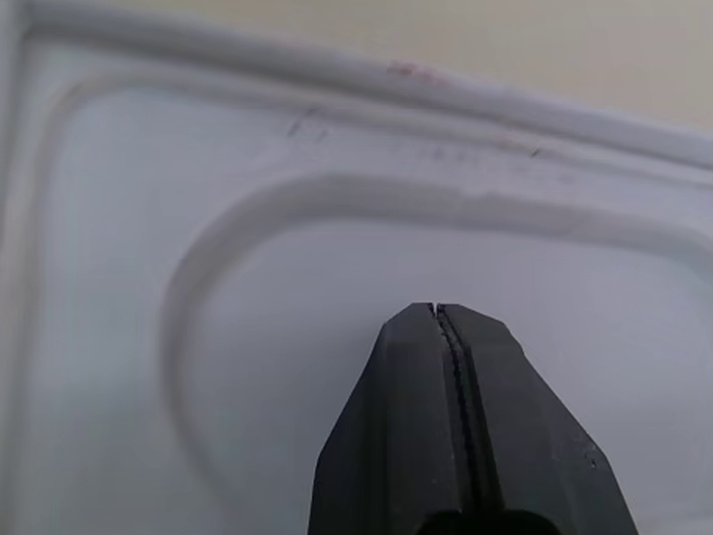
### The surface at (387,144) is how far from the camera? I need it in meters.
0.111 m.

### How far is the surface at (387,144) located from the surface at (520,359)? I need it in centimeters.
5.2 cm.

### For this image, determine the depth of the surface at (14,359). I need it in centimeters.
7.9 cm.

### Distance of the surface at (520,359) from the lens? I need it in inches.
2.9 in.

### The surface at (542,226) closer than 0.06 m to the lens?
No.

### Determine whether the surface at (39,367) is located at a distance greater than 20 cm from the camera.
No.

